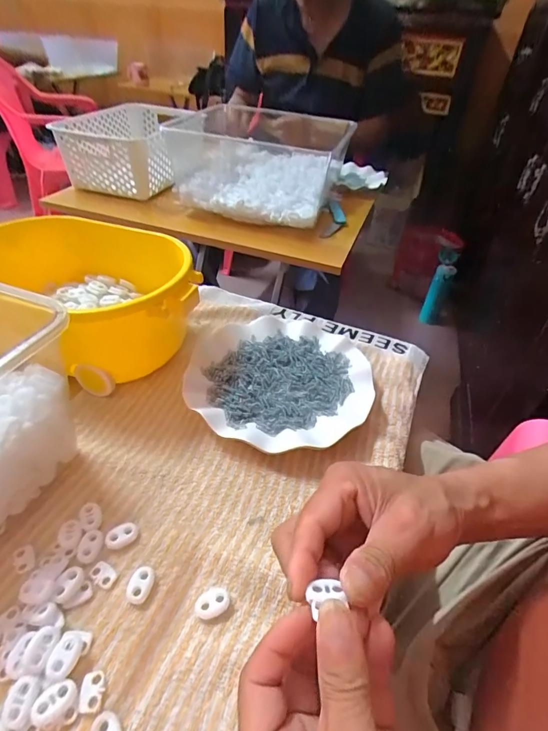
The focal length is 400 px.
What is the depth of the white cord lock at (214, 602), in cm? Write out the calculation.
Edge pixels: (195, 603), (230, 603)
Actual size ~ 2.3 cm
Size in pixels = 230 - 195 = 35 px
Distance from the camera = focal length * actual size / size in pixels = 400 * 2.3 / 35 = 26.3 cm
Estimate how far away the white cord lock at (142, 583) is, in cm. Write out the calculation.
Edge pixels: (148, 566), (133, 604)
Actual size ~ 2.8 cm
Size in pixels = sqrt((148 - 133)**2 + (604 - 566)**2) = 41 px
Distance from the camera = focal length * actual size / size in pixels = 400 * 2.8 / 41 = 27.3 cm
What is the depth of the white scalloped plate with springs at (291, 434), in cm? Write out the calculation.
Edge pixels: (182, 386), (374, 386)
Actual size ~ 19.8 cm
Size in pixels = 374 - 182 = 192 px
Distance from the camera = focal length * actual size / size in pixels = 400 * 19.8 / 192 = 41.2 cm
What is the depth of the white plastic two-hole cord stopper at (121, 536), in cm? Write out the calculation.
Edge pixels: (105, 545), (137, 527)
Actual size ~ 2.7 cm
Size in pixels = sqrt((137 - 105)**2 + (545 - 527)**2) = 37 px
Distance from the camera = focal length * actual size / size in pixels = 400 * 2.7 / 37 = 29.2 cm
